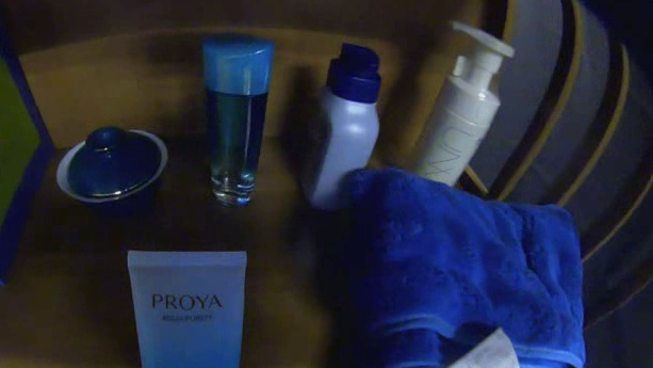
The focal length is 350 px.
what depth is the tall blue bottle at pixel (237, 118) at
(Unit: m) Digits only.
0.198

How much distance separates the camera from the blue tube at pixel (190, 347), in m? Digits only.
0.086

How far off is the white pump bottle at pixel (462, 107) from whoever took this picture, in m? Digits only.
0.234

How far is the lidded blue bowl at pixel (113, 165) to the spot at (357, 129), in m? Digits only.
0.156

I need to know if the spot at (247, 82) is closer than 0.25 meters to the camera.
yes

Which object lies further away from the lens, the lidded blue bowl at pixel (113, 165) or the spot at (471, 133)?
spot at (471, 133)

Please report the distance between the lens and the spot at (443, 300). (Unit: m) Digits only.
0.150

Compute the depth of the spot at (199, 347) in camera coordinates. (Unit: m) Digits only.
0.087

